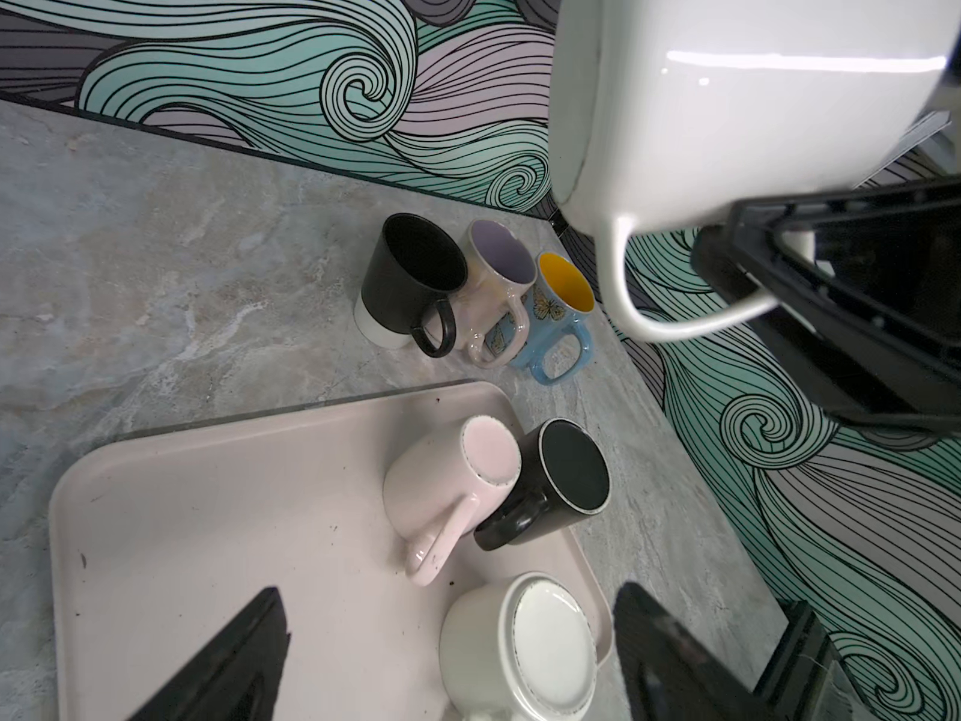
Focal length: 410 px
Query: To set a cup down as far from the tray at 199,517 as possible, which side of the image should it go on, right or left?
Result: Right
Query: Moving your eyes upward from the bottom of the picture, which do you hit first: the white mug at 451,479 or the black mug at 387,298?
Result: The white mug
